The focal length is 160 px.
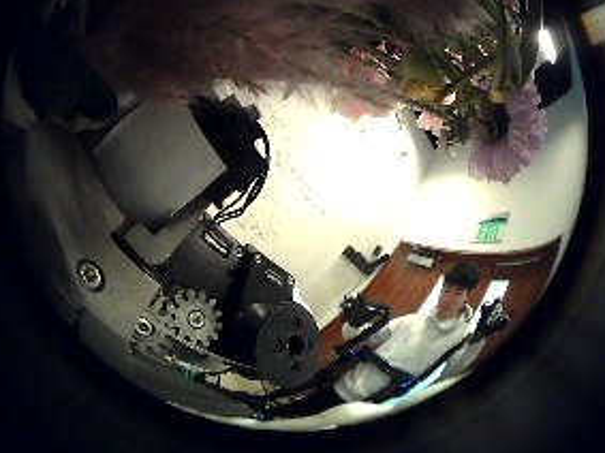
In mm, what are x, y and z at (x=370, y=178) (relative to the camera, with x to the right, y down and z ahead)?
(661, -406, 1476)

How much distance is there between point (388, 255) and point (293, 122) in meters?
1.553

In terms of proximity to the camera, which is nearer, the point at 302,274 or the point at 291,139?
the point at 291,139

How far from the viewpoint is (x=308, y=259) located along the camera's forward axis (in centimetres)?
148.1

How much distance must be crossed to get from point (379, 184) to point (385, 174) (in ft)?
0.473

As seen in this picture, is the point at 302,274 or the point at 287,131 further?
the point at 302,274

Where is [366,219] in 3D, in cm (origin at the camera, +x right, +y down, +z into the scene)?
(60.0, -3.5, 156.9)

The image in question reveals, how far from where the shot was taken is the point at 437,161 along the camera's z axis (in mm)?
1710

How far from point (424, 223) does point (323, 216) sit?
108.1 centimetres

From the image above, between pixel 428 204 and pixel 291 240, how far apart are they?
149.1 cm

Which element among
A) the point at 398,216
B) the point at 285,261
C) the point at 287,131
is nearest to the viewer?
the point at 287,131

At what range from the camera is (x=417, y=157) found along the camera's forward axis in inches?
66.40

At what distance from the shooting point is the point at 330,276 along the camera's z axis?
160.5cm

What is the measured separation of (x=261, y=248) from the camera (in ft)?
4.374

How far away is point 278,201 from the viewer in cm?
126.6

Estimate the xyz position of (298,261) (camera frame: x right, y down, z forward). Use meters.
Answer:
(-0.033, 0.296, 1.455)

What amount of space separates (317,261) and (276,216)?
542mm

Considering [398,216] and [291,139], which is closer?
[291,139]

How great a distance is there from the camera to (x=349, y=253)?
1.552 meters

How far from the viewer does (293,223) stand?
134.9cm

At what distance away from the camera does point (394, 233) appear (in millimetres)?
1765

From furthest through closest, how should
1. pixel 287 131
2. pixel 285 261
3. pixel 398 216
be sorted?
pixel 398 216 > pixel 285 261 > pixel 287 131

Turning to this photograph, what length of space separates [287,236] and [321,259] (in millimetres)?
386
